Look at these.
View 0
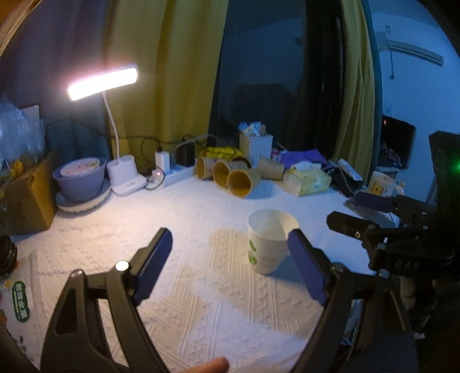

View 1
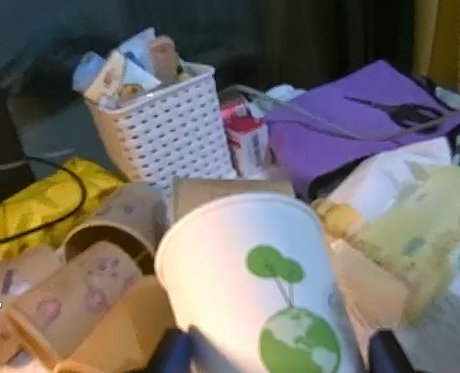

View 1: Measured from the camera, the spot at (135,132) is 12.0 inches away.
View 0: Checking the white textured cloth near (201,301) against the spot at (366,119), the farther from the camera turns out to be the spot at (366,119).
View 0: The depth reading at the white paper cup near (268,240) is 7.9 inches.
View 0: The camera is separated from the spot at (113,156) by 16.8 inches.
